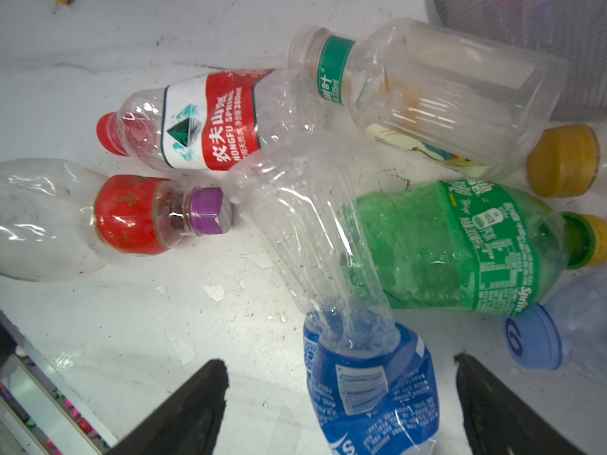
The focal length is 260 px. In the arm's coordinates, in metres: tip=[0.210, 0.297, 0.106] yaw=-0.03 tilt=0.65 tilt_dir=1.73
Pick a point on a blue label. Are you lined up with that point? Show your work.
Blue label: at (371, 394)
Spot straight below the gripper: (342, 348)
Error right in the picture ≈ 0.013 m
Error up in the picture ≈ -0.021 m
Picture right, in the arm's axes = (cos(yaw), sin(yaw)) = (cos(-0.03), sin(-0.03)) = (1.000, -0.030)
Picture up, in the arm's axes = (-sin(yaw), cos(yaw)) = (0.030, 1.000)
Move = error right * picture right + error up * picture up = 0.013 * (1.000, -0.030) + (-0.021) * (0.030, 1.000) = (0.012, -0.021) m
New position = tip + move = (0.210, 0.297) + (0.012, -0.021) = (0.222, 0.276) m
Length of the move = sqrt(0.012^2 + (-0.021)^2) = 0.024 m
Lined up (within 0.02 m)? 0.024 >= 0.02, so no
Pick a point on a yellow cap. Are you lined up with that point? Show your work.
Yellow cap: at (604, 239)
Spot straight below the gripper: (342, 348)
Error right in the picture ≈ 0.144 m
Error up in the picture ≈ 0.047 m
Picture right, in the arm's axes = (cos(yaw), sin(yaw)) = (cos(-0.03), sin(-0.03)) = (1.000, -0.030)
Picture up, in the arm's axes = (-sin(yaw), cos(yaw)) = (0.030, 1.000)
Move = error right * picture right + error up * picture up = 0.144 * (1.000, -0.030) + 0.047 * (0.030, 1.000) = (0.145, 0.043) m
New position = tip + move = (0.210, 0.297) + (0.145, 0.043) = (0.355, 0.340) m
Length of the move = sqrt(0.145^2 + 0.043^2) = 0.151 m
Lined up (within 0.02 m)? 0.151 >= 0.02, so no
